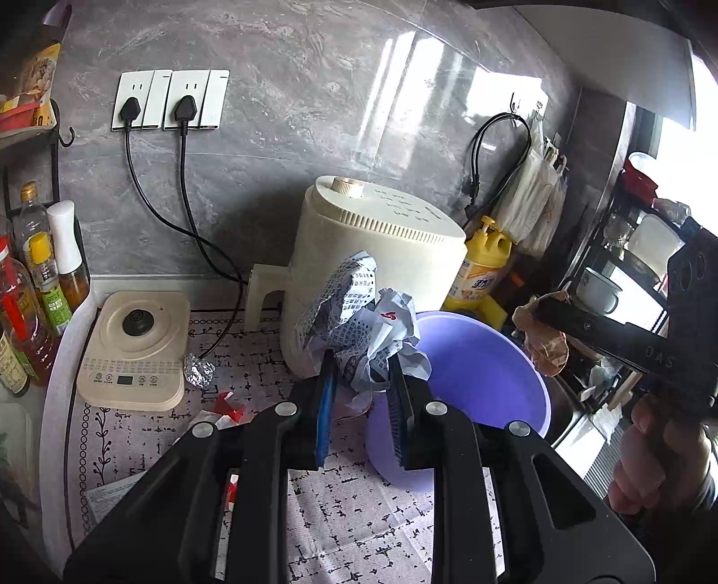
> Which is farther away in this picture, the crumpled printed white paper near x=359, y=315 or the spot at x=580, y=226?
spot at x=580, y=226
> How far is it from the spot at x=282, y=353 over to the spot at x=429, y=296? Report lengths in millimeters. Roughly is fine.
229
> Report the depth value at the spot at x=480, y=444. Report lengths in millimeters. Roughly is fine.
63
